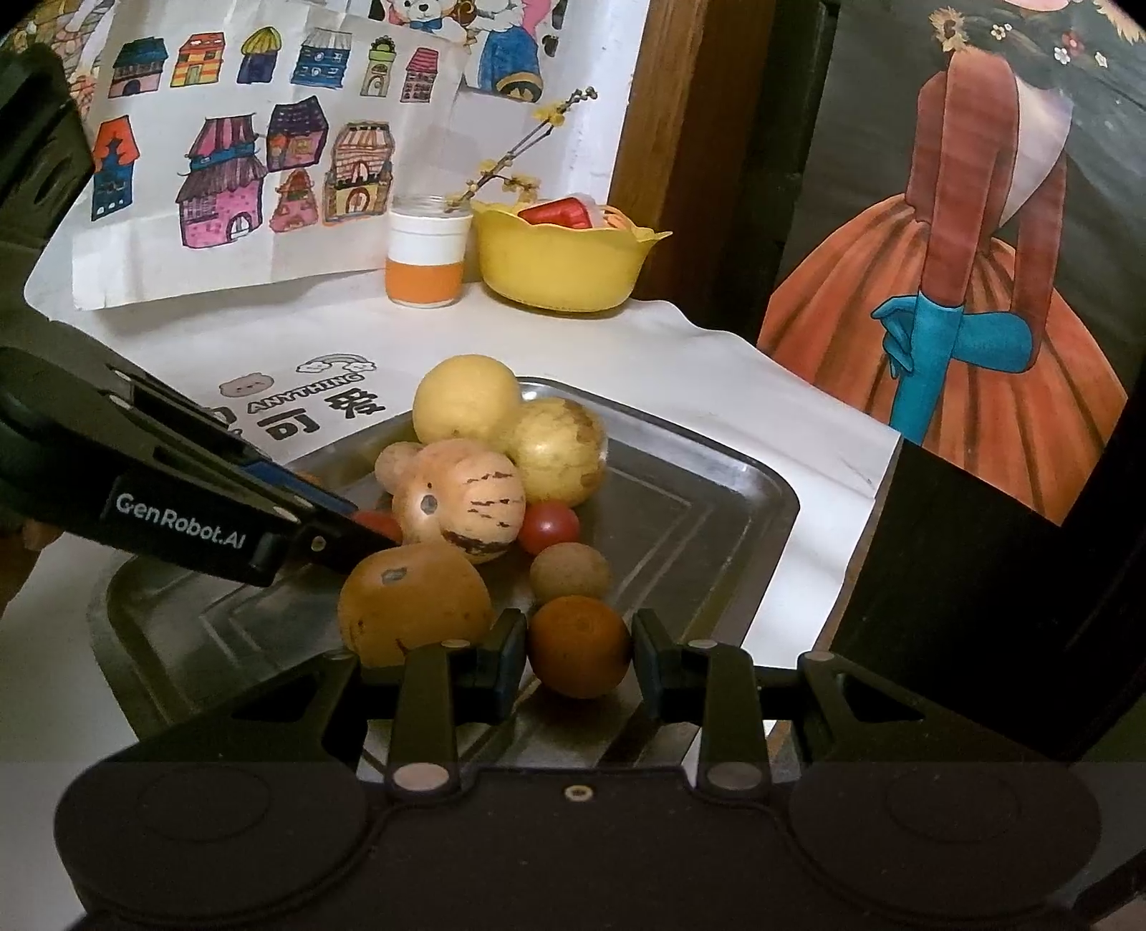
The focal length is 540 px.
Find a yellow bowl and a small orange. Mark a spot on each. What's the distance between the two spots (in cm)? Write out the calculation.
Yellow bowl: pixel (546, 266), depth: about 46.9 cm
Small orange: pixel (579, 642), depth: about 13.5 cm
Difference across the image: about 25.2 cm
Depth difference = 46.9 - 13.5 = 33.4 cm
Straight-line distance = sqrt(difference across the image^2 + depth difference^2) = sqrt(25.2^2 + 33.4^2) = 41.8 cm
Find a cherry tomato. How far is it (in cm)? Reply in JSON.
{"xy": [551, 521], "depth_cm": 20.8}
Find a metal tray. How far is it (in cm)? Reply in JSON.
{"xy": [690, 521], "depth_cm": 25.9}
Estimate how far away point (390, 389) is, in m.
0.33
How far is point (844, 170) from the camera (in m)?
0.59
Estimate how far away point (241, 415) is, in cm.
27.0
